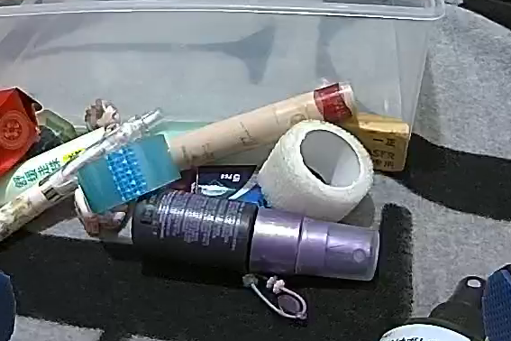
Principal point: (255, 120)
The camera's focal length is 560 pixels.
how far is the small purple bottle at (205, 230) from the camera along each axis (x right, y down, z forward)? give three numbers in cm.
(-1.4, 4.0, 19.1)
With the camera at the origin and axes x right, y down, z forward, what are the coordinates of the beige tube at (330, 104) in cm?
(3.4, -0.4, 22.0)
